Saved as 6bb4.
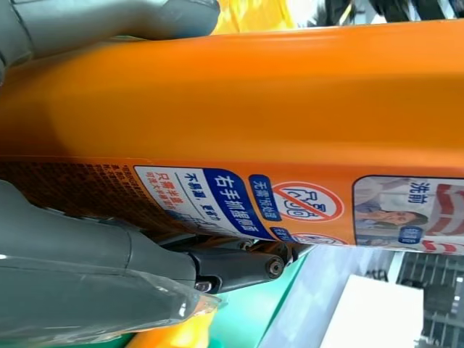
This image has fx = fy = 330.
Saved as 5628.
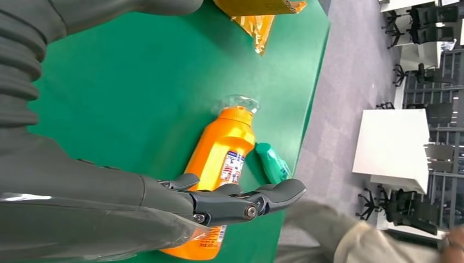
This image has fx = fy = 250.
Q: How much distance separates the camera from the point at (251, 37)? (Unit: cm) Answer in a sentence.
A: The camera sees the point at (251, 37) at a depth of 48.9 cm.
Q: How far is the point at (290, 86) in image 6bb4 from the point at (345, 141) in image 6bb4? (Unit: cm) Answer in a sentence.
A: The direct distance between the point at (290, 86) in image 6bb4 and the point at (345, 141) in image 6bb4 works out to 1.8 cm.
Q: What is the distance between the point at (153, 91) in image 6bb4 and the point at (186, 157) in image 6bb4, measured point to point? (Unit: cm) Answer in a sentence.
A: The straight-line distance between the point at (153, 91) in image 6bb4 and the point at (186, 157) in image 6bb4 is 1.9 cm.
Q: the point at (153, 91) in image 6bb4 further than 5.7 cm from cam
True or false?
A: true
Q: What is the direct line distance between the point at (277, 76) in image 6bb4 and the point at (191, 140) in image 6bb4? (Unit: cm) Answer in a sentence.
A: The estimated distance from the point at (191, 140) in image 6bb4 to the point at (277, 76) in image 6bb4 is 2.8 cm.
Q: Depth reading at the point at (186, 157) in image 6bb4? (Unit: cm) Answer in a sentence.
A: The point at (186, 157) in image 6bb4 appears at a camera distance of 8.8 cm.
